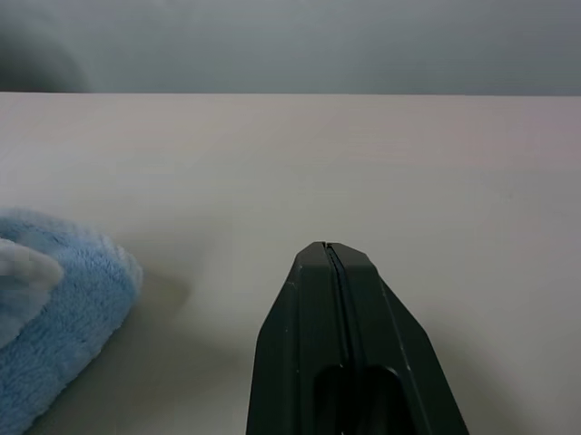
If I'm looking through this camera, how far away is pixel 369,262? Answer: 0.078 meters
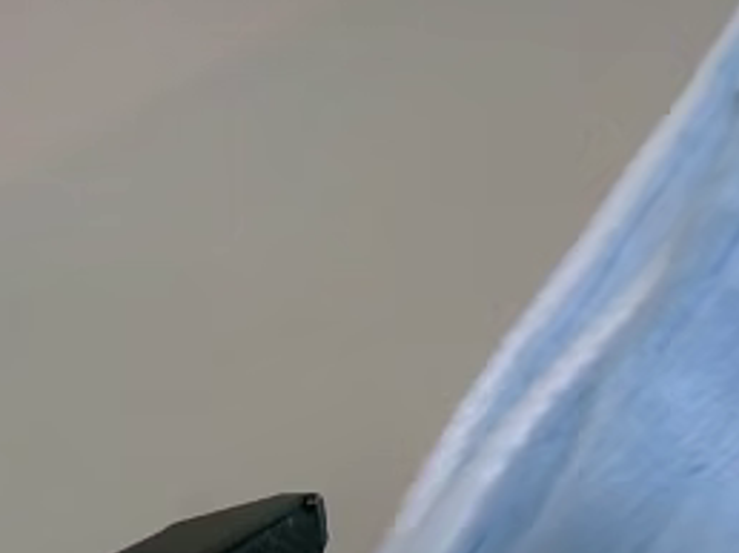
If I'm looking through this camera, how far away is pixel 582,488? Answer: 0.141 meters
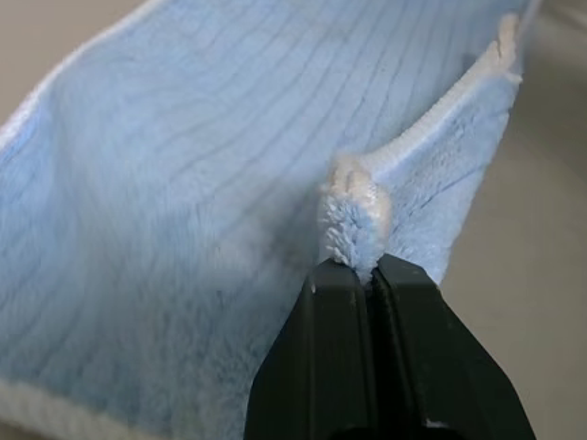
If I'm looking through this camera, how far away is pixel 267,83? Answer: 0.201 meters
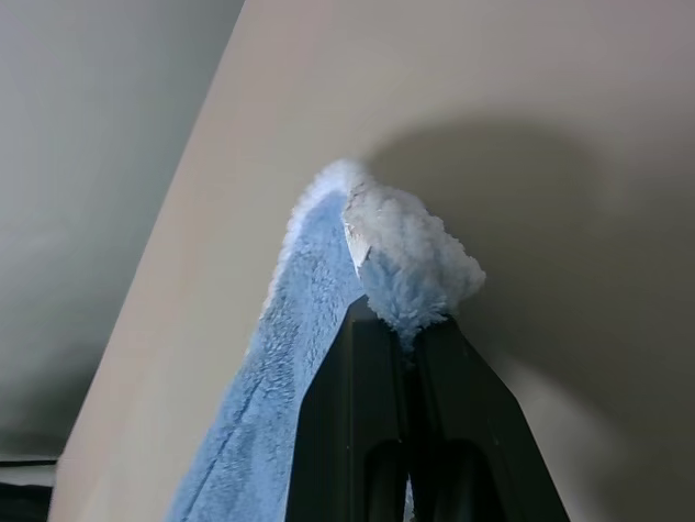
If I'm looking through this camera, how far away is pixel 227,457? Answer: 0.164 meters
